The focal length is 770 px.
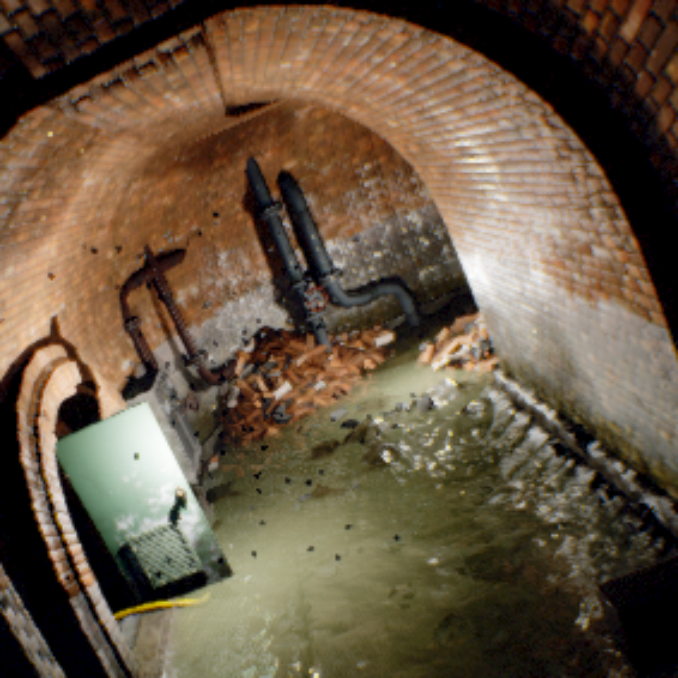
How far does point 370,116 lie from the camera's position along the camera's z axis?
8.31m

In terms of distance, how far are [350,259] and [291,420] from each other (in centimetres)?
357

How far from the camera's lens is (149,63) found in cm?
400

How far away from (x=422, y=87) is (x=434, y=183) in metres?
3.09

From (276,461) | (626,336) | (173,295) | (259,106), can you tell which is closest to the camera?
(626,336)

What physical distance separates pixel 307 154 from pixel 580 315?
7872mm

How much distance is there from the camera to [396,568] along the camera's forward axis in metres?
7.71

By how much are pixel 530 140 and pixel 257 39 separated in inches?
71.7

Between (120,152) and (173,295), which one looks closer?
(120,152)

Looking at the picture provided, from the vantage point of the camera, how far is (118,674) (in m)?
5.32

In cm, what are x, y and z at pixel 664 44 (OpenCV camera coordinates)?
(129, -117, 356)

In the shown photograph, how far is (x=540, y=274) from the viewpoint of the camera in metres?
6.87

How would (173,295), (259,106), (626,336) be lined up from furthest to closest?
(173,295), (259,106), (626,336)

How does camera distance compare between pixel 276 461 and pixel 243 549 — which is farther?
pixel 276 461

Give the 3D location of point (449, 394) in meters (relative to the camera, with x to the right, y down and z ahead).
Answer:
(1.36, 0.76, 10.25)

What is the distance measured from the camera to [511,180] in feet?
20.7

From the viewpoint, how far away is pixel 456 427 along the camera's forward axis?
954 cm

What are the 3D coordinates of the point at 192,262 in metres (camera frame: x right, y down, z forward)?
(-2.44, -1.21, 12.57)

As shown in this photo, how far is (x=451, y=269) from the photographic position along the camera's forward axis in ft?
47.7

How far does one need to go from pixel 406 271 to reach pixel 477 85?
943cm

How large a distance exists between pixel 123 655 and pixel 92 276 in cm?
534

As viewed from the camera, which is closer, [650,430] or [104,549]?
[650,430]

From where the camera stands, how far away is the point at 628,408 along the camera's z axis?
6.15 metres
